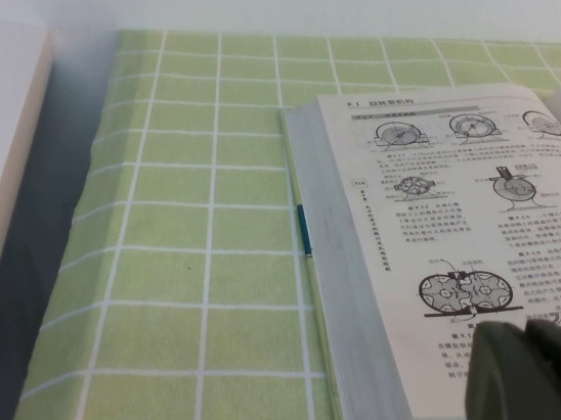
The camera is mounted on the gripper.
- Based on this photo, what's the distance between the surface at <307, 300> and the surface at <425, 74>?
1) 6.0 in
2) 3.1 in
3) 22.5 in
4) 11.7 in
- 4)
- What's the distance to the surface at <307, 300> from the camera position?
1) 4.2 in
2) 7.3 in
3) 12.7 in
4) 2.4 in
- 3)
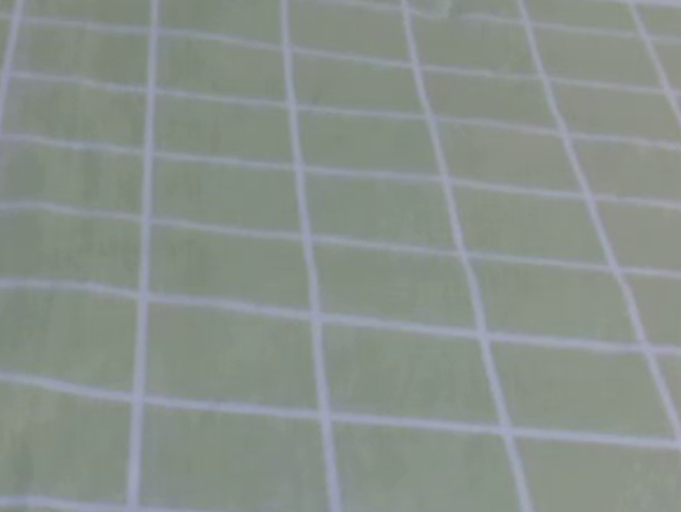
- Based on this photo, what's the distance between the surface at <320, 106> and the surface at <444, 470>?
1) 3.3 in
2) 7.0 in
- 2)
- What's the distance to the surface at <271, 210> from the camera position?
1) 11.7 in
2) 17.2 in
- 2)
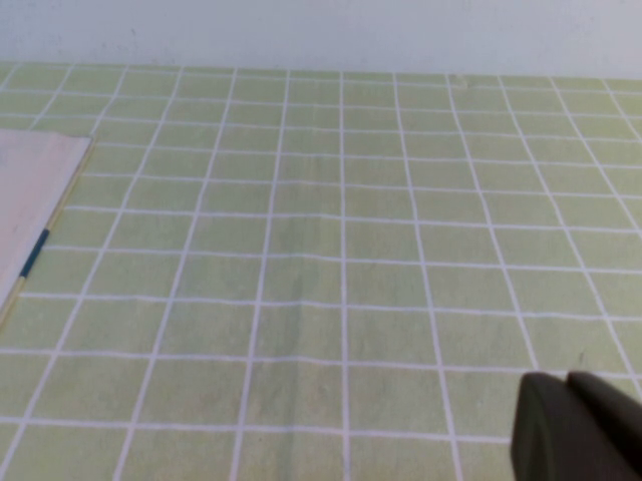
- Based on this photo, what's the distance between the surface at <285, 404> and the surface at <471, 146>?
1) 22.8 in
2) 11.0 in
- 2)
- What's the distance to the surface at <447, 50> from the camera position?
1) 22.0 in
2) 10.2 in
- 1)
